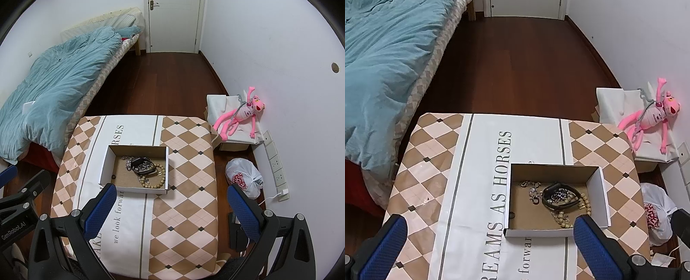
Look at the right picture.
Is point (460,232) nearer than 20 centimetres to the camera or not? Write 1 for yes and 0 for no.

0

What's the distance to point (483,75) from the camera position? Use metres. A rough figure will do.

1.39

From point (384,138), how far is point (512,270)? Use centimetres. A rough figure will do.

39

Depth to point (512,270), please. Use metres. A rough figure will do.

0.32

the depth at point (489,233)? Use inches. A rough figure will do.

14

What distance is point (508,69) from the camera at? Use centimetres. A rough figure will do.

146

